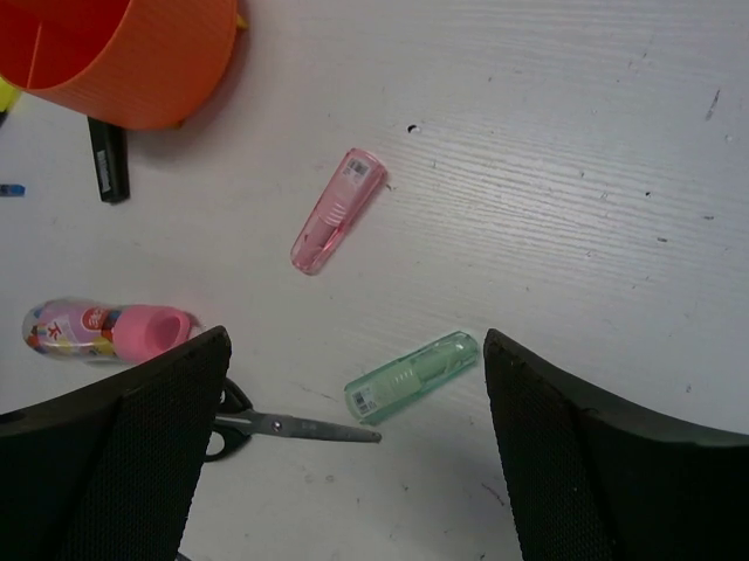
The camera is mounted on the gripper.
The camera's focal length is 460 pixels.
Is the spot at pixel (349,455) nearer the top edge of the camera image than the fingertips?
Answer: No
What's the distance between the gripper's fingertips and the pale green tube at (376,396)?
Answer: 12.8 centimetres
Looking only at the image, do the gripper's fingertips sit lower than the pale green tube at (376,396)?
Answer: No
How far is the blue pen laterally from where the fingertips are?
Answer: Left by 33.6 centimetres
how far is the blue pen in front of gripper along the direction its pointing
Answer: 25.1 centimetres
